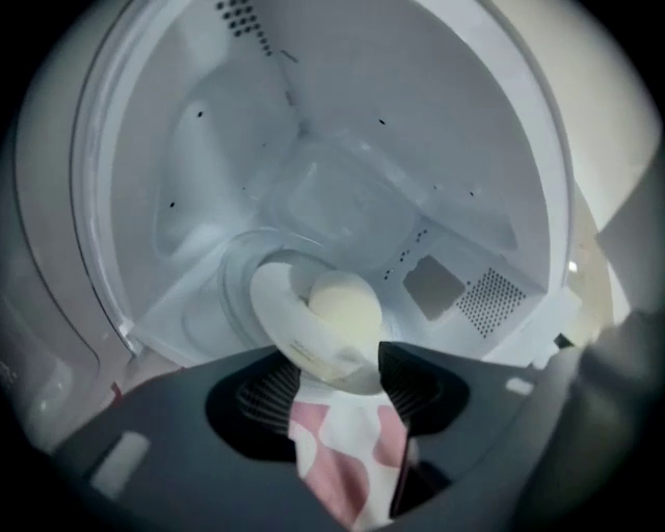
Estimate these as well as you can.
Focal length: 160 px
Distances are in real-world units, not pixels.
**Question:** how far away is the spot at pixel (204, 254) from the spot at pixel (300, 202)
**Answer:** Around 19.3 cm.

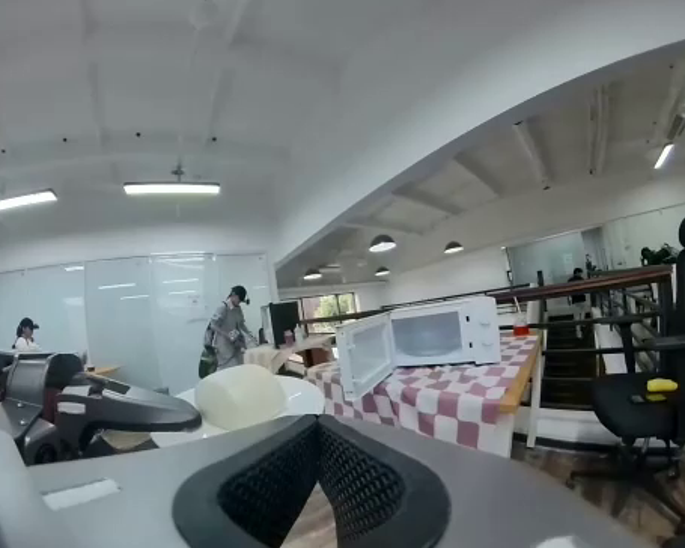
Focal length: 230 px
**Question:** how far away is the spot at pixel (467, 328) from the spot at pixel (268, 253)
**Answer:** Around 392.6 cm.

